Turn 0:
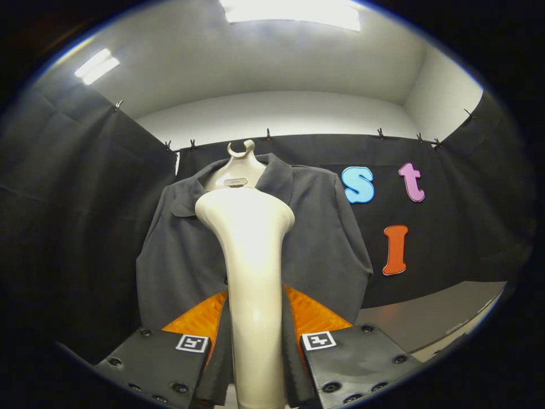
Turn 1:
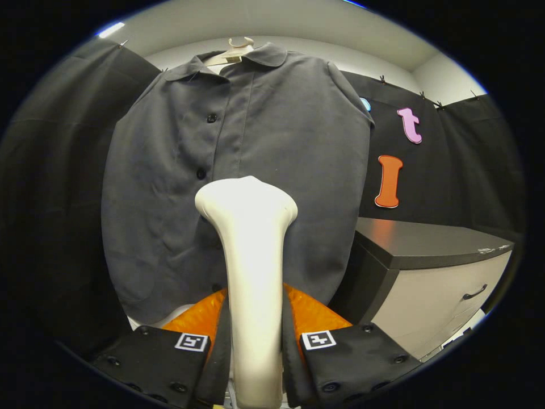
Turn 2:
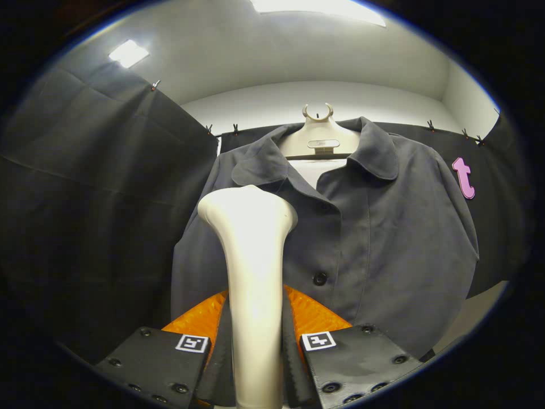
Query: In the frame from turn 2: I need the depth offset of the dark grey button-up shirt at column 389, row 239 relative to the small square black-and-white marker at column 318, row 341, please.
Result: The dark grey button-up shirt at column 389, row 239 is farther by 5.1 in.
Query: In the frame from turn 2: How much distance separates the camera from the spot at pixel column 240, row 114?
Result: I'd estimate 88.5 in.
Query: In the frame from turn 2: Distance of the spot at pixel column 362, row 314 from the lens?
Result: It's 6.4 in away.
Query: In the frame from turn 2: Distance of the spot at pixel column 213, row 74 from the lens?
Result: Approximately 77.3 in.
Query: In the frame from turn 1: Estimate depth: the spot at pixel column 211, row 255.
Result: About 9.1 in.
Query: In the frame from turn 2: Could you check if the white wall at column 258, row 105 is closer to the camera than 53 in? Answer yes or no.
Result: No
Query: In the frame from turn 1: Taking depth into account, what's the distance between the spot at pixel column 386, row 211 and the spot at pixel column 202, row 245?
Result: Close to 40.6 in.
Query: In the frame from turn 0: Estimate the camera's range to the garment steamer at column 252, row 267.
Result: Roughly 4.6 in from the viewpoint.
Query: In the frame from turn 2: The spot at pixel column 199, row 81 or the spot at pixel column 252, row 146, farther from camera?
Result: The spot at pixel column 199, row 81 is further away.
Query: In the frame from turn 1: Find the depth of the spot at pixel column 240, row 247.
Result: About 5.0 in.
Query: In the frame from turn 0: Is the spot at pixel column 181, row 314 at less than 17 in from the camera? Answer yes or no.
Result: Yes
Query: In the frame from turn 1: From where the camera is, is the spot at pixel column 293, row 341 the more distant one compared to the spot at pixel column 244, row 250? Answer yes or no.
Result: No
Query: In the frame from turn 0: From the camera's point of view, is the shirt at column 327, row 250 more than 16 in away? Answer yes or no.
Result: No
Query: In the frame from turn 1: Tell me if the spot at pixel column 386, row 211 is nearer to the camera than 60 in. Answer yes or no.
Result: Yes
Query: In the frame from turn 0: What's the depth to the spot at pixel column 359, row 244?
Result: 11.0 in or so.
